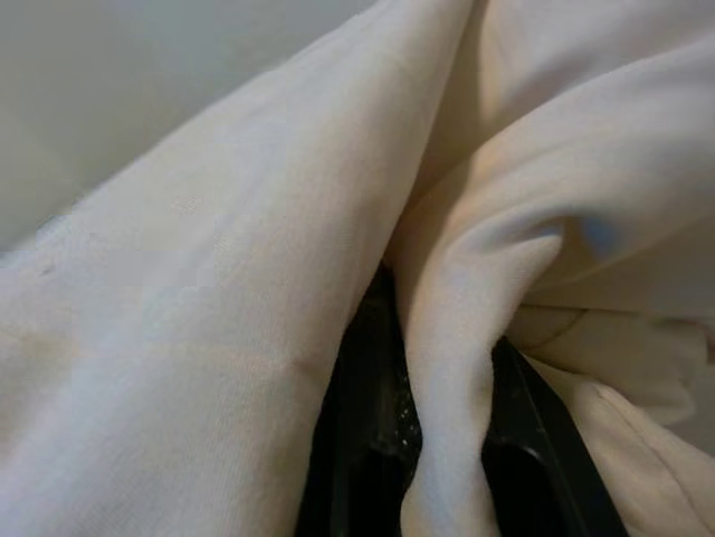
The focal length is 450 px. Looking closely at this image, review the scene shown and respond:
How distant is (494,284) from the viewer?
2.53 inches

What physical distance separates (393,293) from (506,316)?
0.018m

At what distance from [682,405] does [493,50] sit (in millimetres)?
88

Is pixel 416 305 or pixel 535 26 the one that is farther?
pixel 535 26

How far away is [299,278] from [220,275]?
1.1 centimetres

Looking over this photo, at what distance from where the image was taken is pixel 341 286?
0.214 feet

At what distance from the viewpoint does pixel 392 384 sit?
2.42 inches

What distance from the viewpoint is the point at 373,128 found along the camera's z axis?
7.6 cm

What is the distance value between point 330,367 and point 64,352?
0.043m

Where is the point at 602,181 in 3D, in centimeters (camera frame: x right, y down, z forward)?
(3.5, -1.2, 6.5)

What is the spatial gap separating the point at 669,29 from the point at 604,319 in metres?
0.054

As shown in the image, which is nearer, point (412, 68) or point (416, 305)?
point (416, 305)

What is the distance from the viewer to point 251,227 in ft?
0.214

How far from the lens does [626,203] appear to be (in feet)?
0.211

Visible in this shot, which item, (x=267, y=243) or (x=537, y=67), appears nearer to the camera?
(x=267, y=243)

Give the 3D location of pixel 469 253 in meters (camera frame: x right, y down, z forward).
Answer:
(0.017, -0.001, 0.067)

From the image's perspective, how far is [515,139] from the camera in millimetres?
80

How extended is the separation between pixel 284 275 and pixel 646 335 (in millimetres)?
80

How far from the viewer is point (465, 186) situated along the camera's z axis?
77mm

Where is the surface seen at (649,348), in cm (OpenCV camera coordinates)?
(6.2, 1.8, 9.6)

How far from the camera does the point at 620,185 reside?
64 mm
